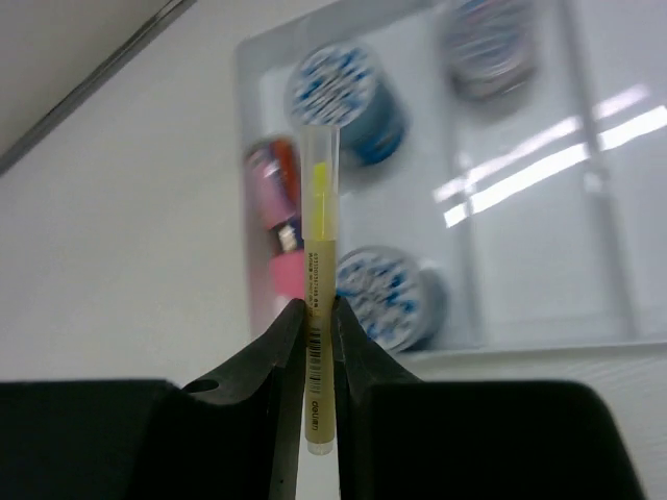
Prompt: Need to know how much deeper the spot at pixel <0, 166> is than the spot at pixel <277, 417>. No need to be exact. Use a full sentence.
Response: The extra depth of the spot at pixel <0, 166> over the spot at pixel <277, 417> is 20 inches.

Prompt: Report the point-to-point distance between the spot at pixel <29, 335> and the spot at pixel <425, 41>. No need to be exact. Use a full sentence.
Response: The direct distance between the spot at pixel <29, 335> and the spot at pixel <425, 41> works out to 22 inches.

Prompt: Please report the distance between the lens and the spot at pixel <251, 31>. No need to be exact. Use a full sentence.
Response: In this image, the depth of the spot at pixel <251, 31> is roughly 16 inches.

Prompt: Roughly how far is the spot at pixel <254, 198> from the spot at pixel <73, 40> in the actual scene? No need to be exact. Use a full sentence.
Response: The spot at pixel <254, 198> and the spot at pixel <73, 40> sit about 13 inches from each other.

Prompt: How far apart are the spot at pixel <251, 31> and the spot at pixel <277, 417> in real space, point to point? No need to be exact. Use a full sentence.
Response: The distance from the spot at pixel <251, 31> to the spot at pixel <277, 417> is 17 inches.

